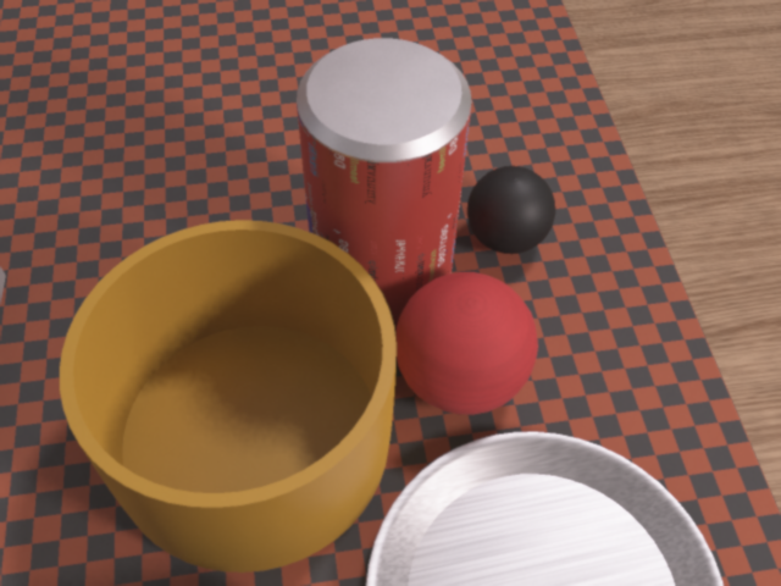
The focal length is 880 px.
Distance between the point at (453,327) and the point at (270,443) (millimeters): 96
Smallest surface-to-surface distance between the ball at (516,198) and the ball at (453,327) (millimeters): 35
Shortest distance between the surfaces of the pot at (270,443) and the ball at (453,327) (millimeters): 5
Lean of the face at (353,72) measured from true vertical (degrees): 90
